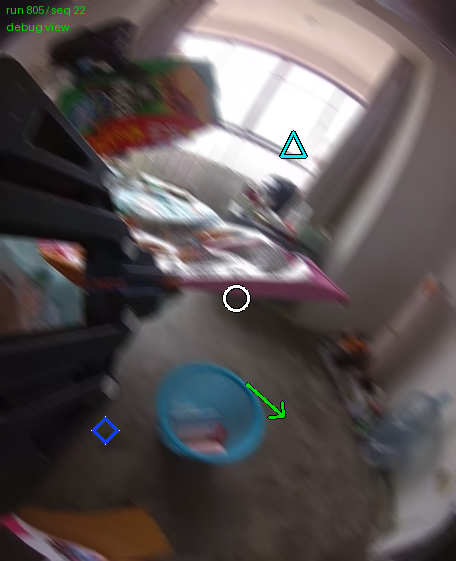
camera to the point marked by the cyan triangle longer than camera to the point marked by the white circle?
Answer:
Yes
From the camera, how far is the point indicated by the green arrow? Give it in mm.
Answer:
Roughly 721 mm
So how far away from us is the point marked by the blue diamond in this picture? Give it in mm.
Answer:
Roughly 426 mm
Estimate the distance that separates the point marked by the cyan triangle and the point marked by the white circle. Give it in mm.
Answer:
Roughly 2090 mm
